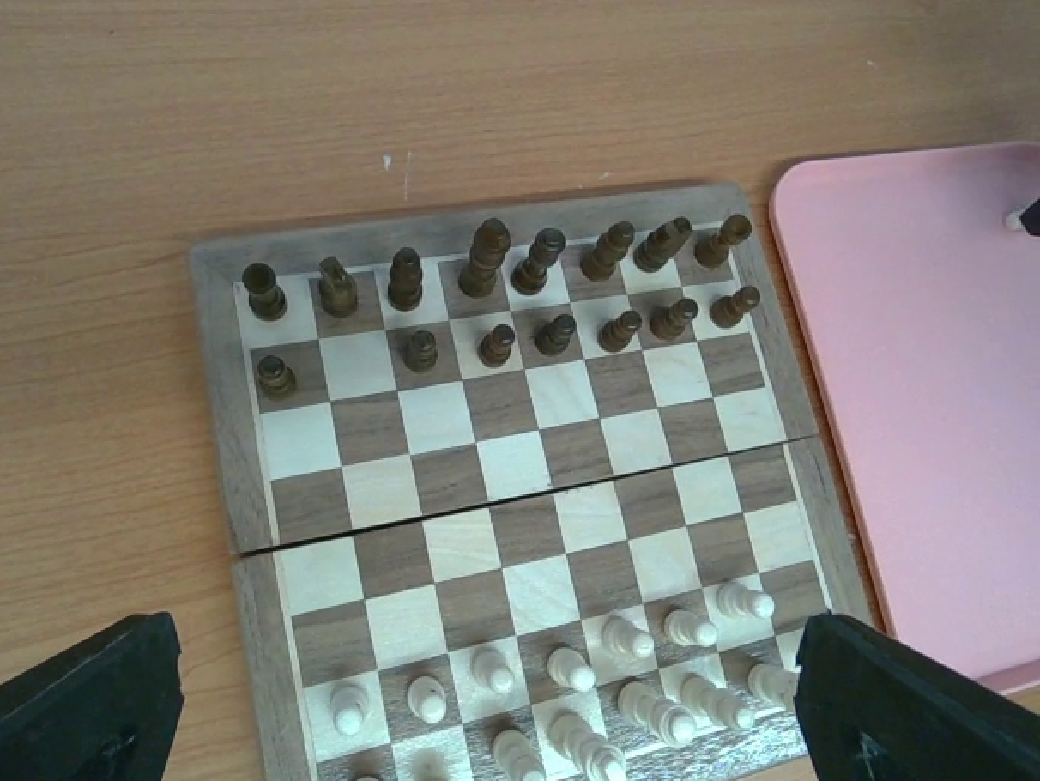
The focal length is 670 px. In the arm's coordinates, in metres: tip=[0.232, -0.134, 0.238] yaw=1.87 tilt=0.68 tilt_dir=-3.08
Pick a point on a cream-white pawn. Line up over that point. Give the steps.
Cream-white pawn: at (640, 704)
Where the gripper would land: (403, 597)
Gap right in the picture: about 0.100 m
Gap up in the picture: about -0.045 m
Picture right, in the arm's axes = (cos(yaw), sin(yaw)) = (cos(1.87), sin(1.87)) = (-0.295, 0.956)
Picture up, in the arm's axes = (-sin(yaw), cos(yaw)) = (-0.956, -0.295)
Move = gap right * picture right + gap up * picture up = 0.100 * (-0.295, 0.956) + (-0.045) * (-0.956, -0.295) = (0.014, 0.109) m
Target = tip + move = (0.232, -0.134) + (0.014, 0.109) = (0.246, -0.025) m
Distance to move = sqrt(0.014^2 + 0.109^2) = 0.110 m
Lined up to begin with (within 0.02 m)? 0.110 >= 0.02, so no
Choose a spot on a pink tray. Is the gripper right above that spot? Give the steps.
Pink tray: at (915, 290)
Where the gripper would land: (403, 597)
Gap right in the picture: about 0.301 m
Gap up in the picture: about 0.172 m
Picture right, in the arm's axes = (cos(yaw), sin(yaw)) = (cos(1.87), sin(1.87)) = (-0.295, 0.956)
Picture up, in the arm's axes = (-sin(yaw), cos(yaw)) = (-0.956, -0.295)
Move = gap right * picture right + gap up * picture up = 0.301 * (-0.295, 0.956) + 0.172 * (-0.956, -0.295) = (-0.253, 0.237) m
Target = tip + move = (0.232, -0.134) + (-0.253, 0.237) = (-0.021, 0.103) m
Distance to move = sqrt((-0.253)^2 + 0.237^2) = 0.347 m
Lined up (within 0.02 m)? 0.347 >= 0.02, so no
